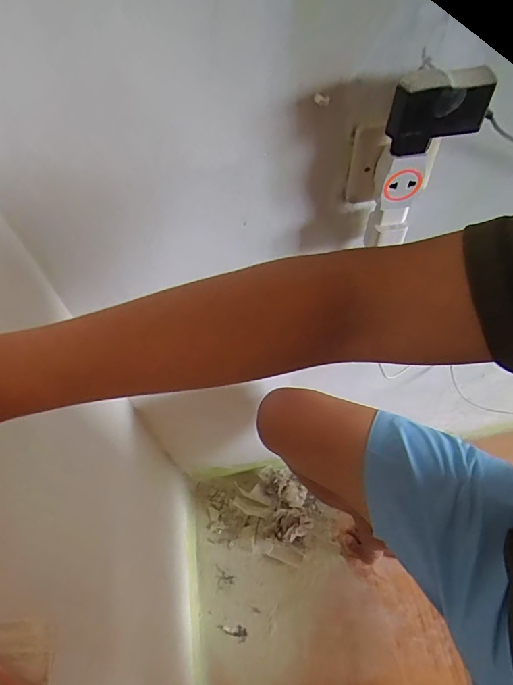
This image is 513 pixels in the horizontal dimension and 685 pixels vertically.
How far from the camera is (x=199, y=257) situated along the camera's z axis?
1.560 ft

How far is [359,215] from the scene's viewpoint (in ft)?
1.50

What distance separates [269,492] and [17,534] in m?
0.55

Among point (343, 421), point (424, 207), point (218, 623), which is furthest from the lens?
point (218, 623)

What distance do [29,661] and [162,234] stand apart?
0.37 meters

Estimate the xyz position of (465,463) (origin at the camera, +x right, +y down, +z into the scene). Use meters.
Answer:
(0.264, 0.152, 0.543)

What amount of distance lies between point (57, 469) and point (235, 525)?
0.46 meters

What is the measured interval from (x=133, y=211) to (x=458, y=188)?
0.34 meters

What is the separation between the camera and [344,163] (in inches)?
16.09

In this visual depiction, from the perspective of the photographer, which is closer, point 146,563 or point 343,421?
point 343,421

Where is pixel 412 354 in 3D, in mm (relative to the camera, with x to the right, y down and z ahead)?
(104, 8, 286)

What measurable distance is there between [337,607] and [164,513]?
17.01 inches

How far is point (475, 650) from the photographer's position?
0.46 m

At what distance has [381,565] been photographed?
97.1 centimetres

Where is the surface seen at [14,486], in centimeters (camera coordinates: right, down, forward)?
(-41.5, 24.6, 73.7)

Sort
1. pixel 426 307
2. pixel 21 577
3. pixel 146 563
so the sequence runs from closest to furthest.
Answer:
pixel 426 307 < pixel 21 577 < pixel 146 563

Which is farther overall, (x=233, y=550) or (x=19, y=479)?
(x=233, y=550)

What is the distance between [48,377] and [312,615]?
92.6cm

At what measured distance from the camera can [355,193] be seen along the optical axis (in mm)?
427

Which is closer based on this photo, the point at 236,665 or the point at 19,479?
the point at 19,479

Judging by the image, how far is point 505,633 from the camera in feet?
1.52

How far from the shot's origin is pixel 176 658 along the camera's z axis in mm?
812

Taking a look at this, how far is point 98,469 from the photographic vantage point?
0.83 meters
